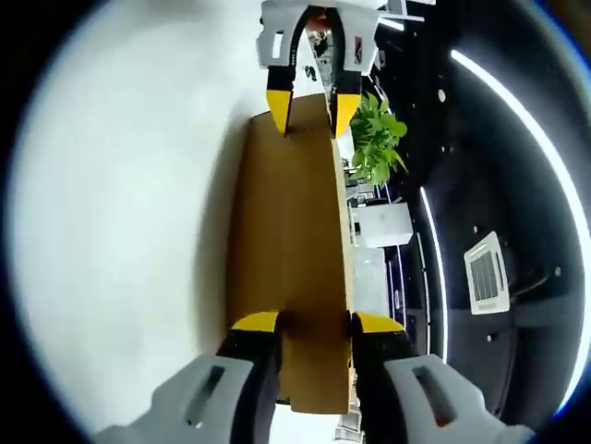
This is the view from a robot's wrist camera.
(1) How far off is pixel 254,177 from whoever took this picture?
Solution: 164 mm
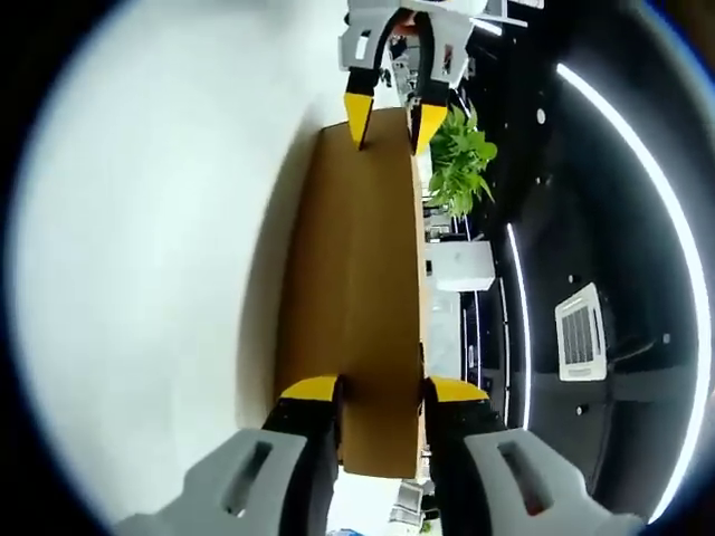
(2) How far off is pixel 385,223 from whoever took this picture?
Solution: 140 mm
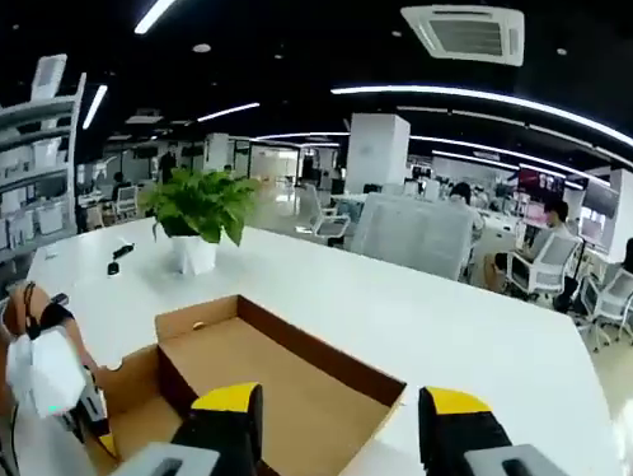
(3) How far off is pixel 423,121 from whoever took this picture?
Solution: 4587 mm
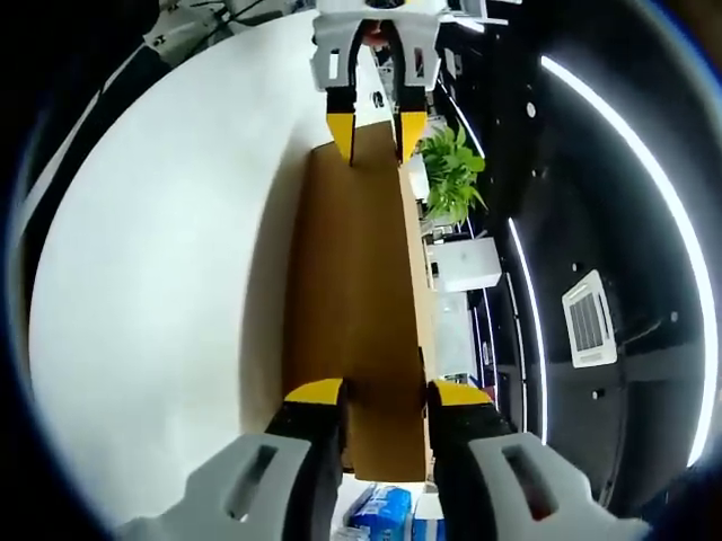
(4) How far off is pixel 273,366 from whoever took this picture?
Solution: 138 mm
